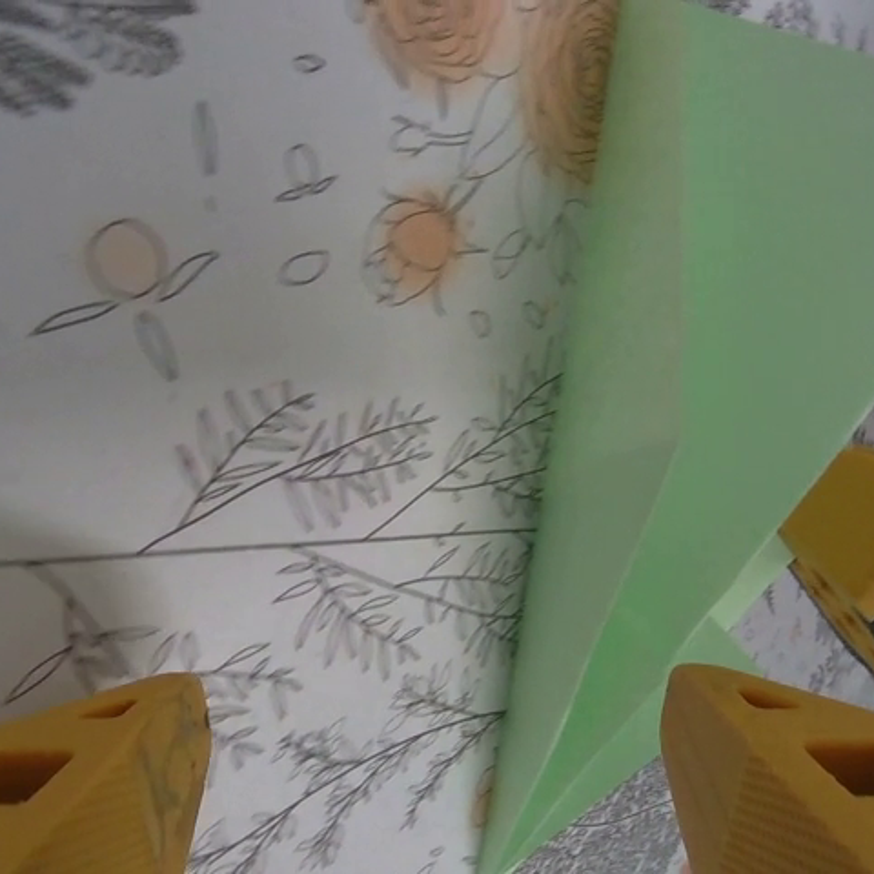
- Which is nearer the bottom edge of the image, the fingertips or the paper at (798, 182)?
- The fingertips.
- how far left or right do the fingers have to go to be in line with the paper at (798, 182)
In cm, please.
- 5.9 cm to the right.
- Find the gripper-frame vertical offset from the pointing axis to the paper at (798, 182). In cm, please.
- 5.9 cm up.
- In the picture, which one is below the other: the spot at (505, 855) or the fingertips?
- The spot at (505, 855).
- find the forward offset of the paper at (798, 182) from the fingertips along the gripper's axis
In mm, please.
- 53 mm.
